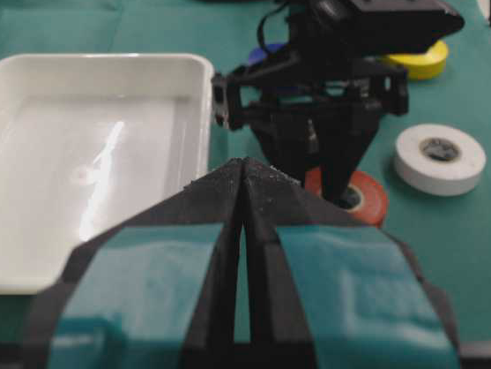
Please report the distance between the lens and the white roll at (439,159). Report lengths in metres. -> 0.47 metres, roughly.
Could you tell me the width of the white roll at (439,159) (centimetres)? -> Approximately 7 centimetres.
